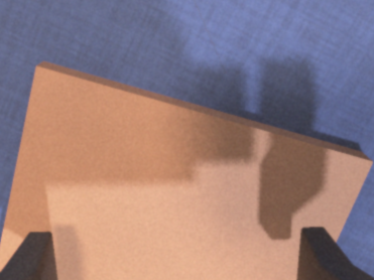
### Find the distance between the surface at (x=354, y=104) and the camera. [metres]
0.151

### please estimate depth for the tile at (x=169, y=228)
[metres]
0.154

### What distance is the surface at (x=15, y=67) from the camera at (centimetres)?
14.4

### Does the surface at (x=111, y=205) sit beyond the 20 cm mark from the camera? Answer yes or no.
no

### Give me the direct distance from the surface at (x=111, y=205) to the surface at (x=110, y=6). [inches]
2.4

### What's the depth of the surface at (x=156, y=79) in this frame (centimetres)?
14.7

